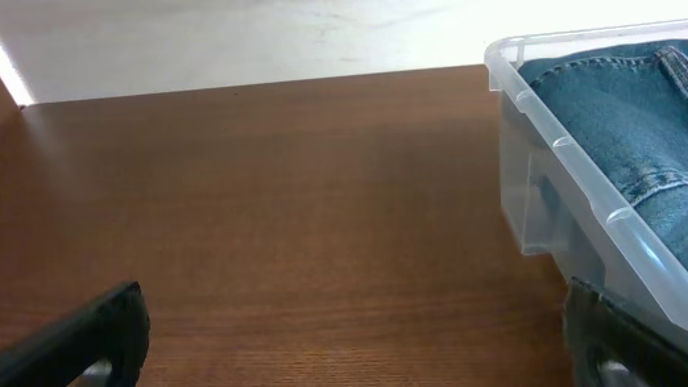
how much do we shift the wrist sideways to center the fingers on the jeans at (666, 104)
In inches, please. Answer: 7.0 inches to the right
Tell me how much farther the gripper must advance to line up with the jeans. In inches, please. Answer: 6.3 inches
